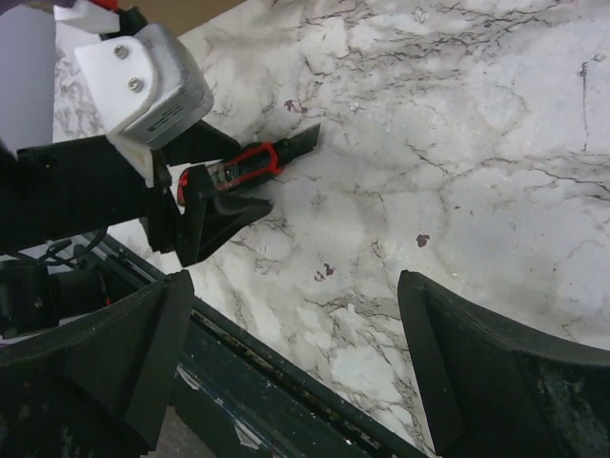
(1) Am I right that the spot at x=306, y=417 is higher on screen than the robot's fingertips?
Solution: no
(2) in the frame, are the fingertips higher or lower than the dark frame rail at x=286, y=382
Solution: higher
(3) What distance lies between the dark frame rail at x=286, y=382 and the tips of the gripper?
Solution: 21.6 centimetres
